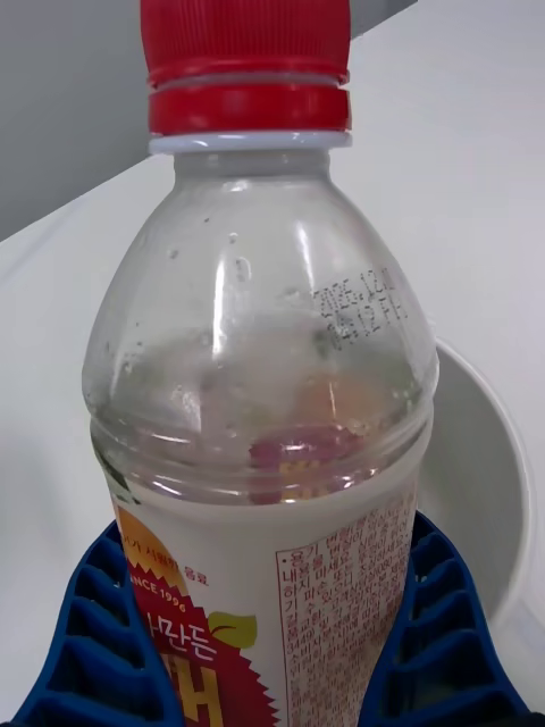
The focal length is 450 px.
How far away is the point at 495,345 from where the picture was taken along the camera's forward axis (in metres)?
0.496

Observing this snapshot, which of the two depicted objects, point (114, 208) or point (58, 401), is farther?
point (114, 208)

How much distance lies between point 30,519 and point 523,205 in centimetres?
70.7

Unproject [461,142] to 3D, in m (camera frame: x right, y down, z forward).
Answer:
(0.275, -0.319, 0.628)

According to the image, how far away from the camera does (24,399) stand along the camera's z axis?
55.6 centimetres

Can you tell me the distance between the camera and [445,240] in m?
0.562

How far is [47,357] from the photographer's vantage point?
1.903ft

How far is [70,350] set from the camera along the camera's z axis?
1.903ft

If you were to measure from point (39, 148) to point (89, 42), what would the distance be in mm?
168

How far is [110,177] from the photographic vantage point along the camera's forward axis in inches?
30.95

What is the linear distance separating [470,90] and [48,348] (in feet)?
2.373

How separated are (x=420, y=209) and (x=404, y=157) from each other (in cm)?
10.0

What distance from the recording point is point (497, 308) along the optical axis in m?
0.514

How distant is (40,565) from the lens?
1.532 feet

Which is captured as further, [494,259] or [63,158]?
[63,158]

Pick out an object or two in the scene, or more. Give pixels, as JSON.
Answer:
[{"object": "bottle", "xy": [261, 374]}]

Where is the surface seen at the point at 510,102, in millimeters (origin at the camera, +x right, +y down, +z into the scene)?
(356, -389, 648)
